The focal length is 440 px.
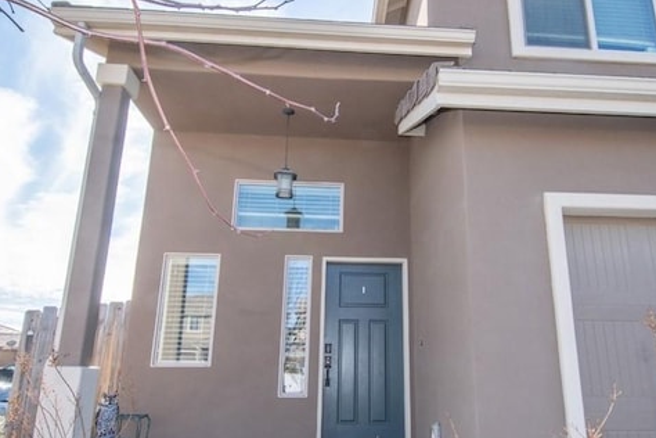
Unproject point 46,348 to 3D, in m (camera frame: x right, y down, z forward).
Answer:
(-2.46, 1.15, 4.01)

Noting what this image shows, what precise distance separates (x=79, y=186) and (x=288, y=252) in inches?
84.9

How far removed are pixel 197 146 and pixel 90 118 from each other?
145 cm

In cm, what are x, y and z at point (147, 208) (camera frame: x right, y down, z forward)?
(-205, -10, 525)

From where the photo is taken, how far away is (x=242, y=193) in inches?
215

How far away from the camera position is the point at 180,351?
15.9 ft

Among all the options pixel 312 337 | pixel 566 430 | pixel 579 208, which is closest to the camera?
pixel 566 430

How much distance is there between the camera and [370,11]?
6.38m

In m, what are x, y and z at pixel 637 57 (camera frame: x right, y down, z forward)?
(2.83, -1.47, 3.92)

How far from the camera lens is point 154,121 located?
17.6ft

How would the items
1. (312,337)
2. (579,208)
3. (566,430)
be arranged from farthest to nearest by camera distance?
(312,337) > (579,208) > (566,430)

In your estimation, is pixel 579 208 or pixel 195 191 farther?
pixel 195 191

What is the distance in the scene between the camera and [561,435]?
2827 mm

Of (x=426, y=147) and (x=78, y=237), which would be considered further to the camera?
(x=426, y=147)

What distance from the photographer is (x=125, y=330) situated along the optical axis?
192 inches

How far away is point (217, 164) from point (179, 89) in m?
1.14

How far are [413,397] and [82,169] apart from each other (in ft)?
12.8

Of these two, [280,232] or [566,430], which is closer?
[566,430]

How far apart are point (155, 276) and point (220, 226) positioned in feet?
2.92

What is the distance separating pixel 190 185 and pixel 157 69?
1.52 meters

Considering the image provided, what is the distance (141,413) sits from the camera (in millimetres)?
4598

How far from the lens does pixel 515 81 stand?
3.47 m

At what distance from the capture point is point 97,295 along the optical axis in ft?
12.1
